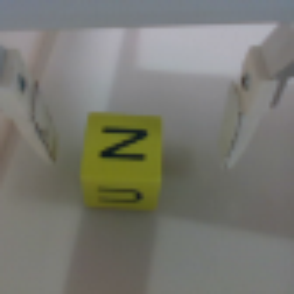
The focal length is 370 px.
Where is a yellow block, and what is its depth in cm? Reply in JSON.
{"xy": [124, 159], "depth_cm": 15.7}
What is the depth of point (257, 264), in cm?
17.5
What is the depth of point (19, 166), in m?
0.195
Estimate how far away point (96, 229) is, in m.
0.180
